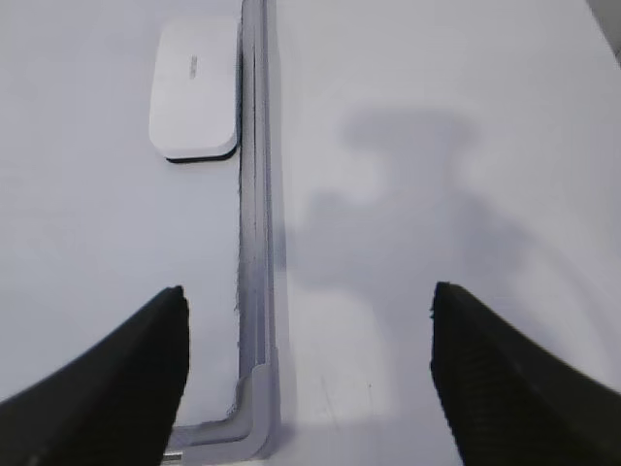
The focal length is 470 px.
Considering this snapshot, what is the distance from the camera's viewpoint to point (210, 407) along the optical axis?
27.7 cm

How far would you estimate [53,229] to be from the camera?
0.338m

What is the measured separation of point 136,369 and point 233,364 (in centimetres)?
21.0

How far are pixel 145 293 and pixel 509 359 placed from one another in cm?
27.4

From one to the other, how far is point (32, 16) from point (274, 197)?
0.297 metres

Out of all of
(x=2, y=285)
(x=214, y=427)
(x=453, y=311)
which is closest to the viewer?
(x=453, y=311)

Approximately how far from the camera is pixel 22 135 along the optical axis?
376 mm

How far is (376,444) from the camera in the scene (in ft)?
0.892

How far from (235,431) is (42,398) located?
0.213 meters

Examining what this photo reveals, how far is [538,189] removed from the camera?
346 millimetres

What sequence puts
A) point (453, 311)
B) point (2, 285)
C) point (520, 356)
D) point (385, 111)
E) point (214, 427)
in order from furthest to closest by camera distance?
point (385, 111)
point (2, 285)
point (214, 427)
point (453, 311)
point (520, 356)

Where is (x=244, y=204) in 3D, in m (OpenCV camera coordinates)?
(-0.049, -0.008, 0.339)

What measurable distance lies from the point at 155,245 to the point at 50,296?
0.238 feet

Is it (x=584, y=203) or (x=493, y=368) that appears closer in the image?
(x=493, y=368)

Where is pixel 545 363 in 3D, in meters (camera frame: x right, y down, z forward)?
(0.039, 0.025, 0.081)

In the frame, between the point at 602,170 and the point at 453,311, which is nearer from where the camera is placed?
the point at 453,311

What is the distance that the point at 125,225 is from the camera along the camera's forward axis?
33.7 cm

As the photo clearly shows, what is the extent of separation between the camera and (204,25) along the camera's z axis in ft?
1.247

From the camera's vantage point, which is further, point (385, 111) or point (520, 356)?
point (385, 111)

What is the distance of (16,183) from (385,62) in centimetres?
30.4

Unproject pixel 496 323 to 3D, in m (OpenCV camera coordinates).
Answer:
(0.036, 0.022, 0.095)

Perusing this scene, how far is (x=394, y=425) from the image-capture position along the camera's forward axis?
0.906 feet

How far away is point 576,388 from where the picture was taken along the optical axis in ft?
0.243
